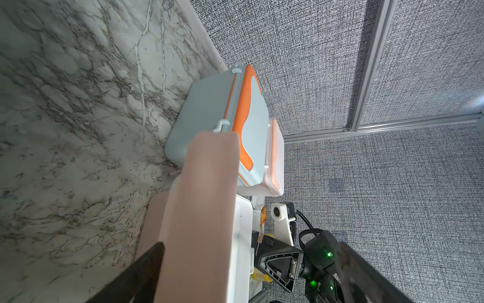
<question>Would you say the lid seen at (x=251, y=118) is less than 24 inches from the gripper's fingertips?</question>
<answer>yep</answer>
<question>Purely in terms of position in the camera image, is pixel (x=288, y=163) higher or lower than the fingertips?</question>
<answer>higher</answer>
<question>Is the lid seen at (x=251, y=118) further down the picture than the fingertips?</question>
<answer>nope</answer>
